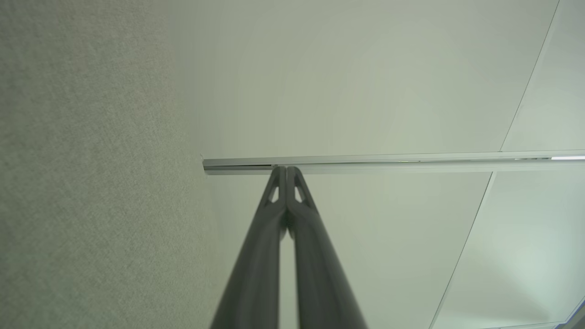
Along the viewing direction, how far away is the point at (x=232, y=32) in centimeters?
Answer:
60.1 cm
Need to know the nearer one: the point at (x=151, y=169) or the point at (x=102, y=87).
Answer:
the point at (x=102, y=87)
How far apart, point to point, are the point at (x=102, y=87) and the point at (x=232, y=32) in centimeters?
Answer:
49.4 cm
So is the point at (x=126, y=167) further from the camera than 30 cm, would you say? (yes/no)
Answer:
no
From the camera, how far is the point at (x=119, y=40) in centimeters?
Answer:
21.5 cm
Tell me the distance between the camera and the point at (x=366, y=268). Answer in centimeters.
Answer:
99.0 cm
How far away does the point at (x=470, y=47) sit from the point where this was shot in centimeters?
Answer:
61.2 cm
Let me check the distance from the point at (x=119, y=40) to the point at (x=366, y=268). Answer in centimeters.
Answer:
110.8 cm
